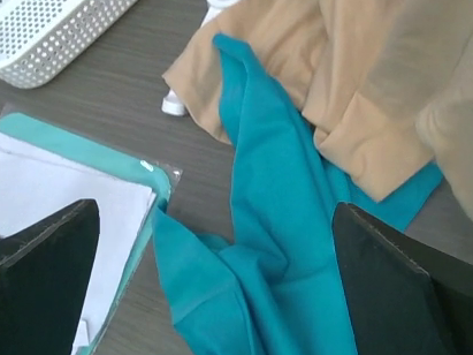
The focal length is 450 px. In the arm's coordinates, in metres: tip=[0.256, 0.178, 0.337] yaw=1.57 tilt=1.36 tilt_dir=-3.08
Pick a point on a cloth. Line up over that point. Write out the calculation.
Cloth: at (259, 310)
Going straight down, the gripper lands at: (303, 323)
Error right in the image ≈ -0.033 m
Error up in the image ≈ 0.008 m
Image right, in the arm's axes = (cos(yaw), sin(yaw)) = (cos(1.57), sin(1.57)) = (0.001, 1.000)
Image up, in the arm's axes = (-sin(yaw), cos(yaw)) = (-1.000, 0.001)
Move = error right * image right + error up * image up = -0.033 * (0.001, 1.000) + 0.008 * (-1.000, 0.001) = (-0.008, -0.033) m
Target = tip + move = (0.256, 0.178) + (-0.008, -0.033) = (0.248, 0.145) m
Length of the move = sqrt((-0.008)^2 + (-0.033)^2) = 0.034 m
Lined up before moving (within 0.02 m)? 0.034 >= 0.02, so no
